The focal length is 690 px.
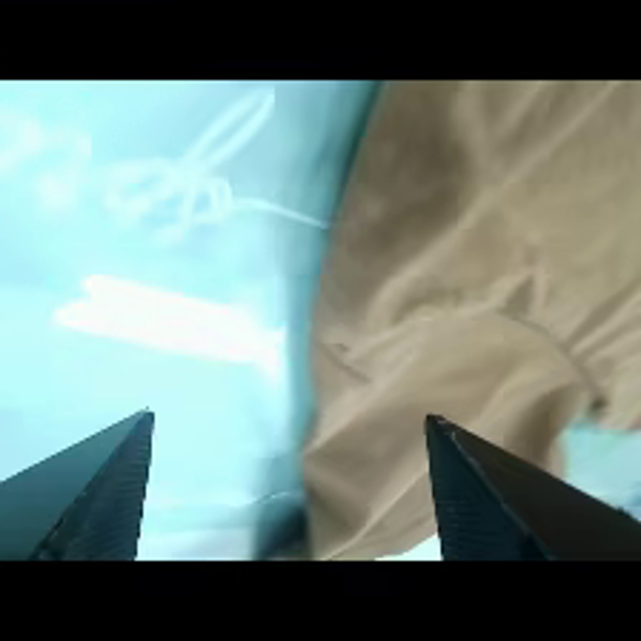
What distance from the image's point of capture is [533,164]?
232 mm

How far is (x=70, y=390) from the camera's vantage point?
0.20m

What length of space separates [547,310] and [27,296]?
21.9 cm

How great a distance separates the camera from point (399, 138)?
0.20m

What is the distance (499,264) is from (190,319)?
0.12 metres

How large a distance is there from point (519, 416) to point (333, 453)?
12.2 centimetres

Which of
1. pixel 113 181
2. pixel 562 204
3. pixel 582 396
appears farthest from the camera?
pixel 582 396

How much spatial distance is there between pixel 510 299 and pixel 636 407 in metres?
0.21

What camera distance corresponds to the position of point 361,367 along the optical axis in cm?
26.1

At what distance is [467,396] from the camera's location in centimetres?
31.8

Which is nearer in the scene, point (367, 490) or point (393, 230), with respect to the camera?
point (393, 230)

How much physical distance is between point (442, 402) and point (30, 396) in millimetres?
181

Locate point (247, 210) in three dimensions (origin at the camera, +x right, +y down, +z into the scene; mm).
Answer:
(-14, -34, 190)

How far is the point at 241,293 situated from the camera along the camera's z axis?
21.0 cm

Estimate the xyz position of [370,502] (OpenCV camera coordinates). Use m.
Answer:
(0.036, 0.084, 0.340)

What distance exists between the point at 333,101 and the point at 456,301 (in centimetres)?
10.7

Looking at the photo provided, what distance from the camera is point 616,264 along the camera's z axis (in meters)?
0.30

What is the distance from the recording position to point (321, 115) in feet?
0.59

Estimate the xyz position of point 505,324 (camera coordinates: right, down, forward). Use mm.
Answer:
(88, -3, 292)

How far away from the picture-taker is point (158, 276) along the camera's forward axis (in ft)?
0.62

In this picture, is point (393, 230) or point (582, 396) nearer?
point (393, 230)

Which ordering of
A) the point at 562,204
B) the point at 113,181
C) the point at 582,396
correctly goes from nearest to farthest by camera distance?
the point at 113,181
the point at 562,204
the point at 582,396

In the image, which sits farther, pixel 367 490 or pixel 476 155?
pixel 367 490
